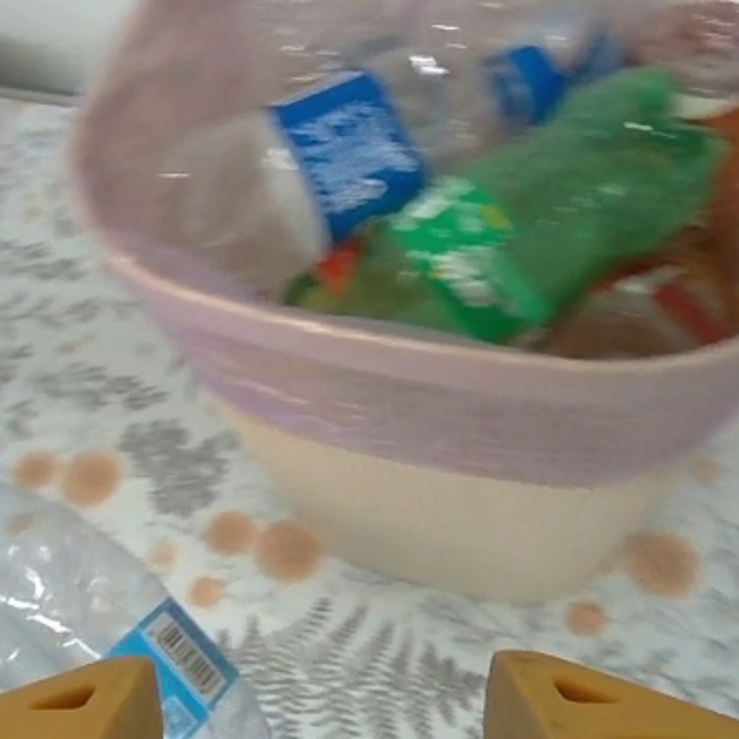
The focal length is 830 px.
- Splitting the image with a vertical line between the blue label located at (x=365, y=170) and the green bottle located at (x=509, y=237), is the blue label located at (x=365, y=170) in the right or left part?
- left
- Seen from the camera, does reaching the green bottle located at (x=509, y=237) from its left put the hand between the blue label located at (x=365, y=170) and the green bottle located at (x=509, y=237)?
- yes
